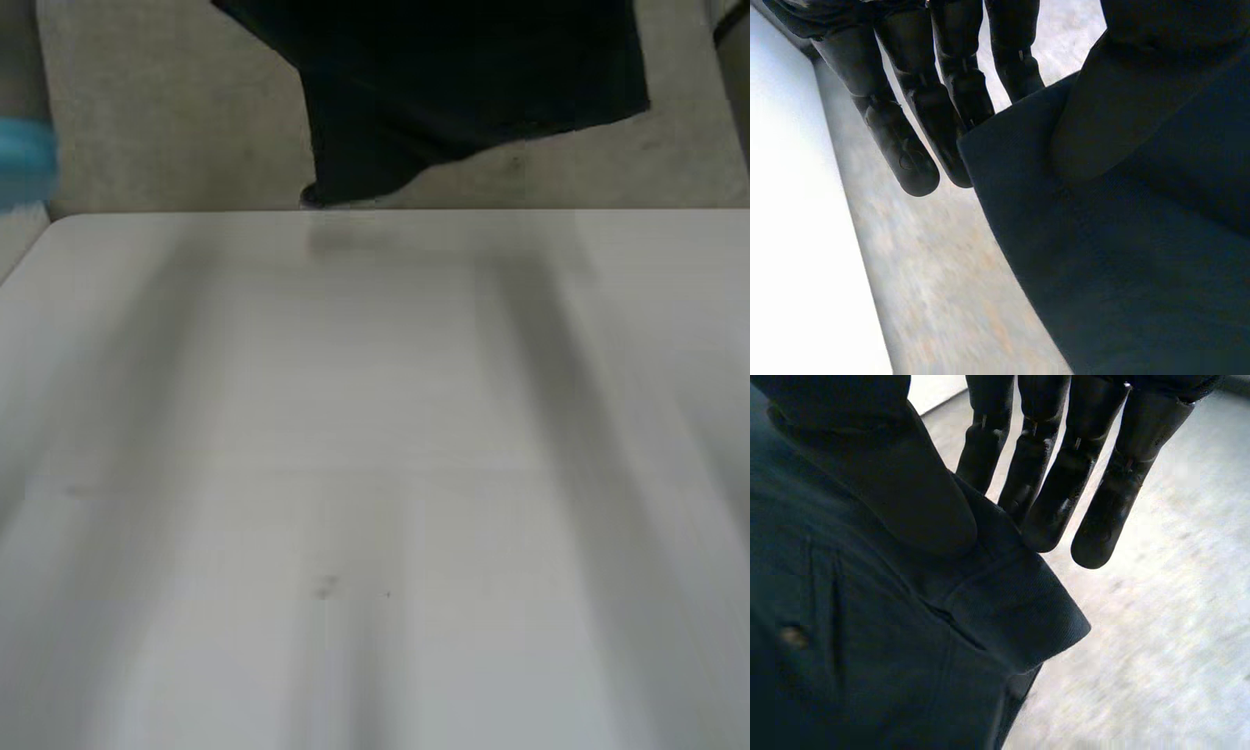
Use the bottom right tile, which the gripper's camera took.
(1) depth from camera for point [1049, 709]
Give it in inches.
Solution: 20.2 in
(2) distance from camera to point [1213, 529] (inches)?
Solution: 28.0 in
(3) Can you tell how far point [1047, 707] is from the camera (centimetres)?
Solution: 51.6 cm
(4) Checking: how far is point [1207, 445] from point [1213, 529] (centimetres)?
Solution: 31.0 cm
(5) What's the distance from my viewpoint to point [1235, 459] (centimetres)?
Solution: 83.5 cm
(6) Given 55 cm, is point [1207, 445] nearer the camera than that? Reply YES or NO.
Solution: NO
